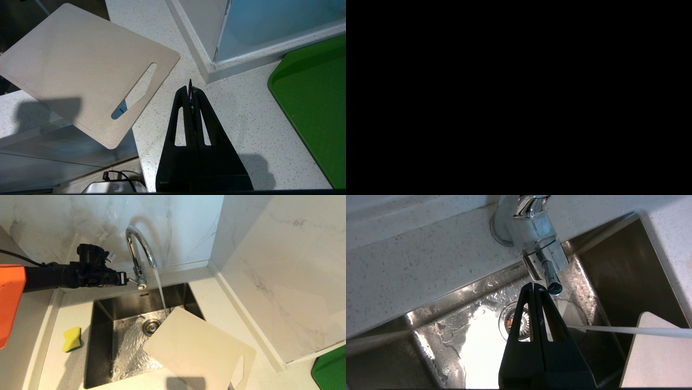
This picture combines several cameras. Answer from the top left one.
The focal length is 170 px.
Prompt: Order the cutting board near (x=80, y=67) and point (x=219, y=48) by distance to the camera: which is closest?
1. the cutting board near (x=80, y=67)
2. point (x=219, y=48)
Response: 2. point (x=219, y=48)

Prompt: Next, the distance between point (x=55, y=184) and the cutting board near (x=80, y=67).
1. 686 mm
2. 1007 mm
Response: 2. 1007 mm

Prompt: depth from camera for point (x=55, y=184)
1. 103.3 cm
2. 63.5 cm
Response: 1. 103.3 cm

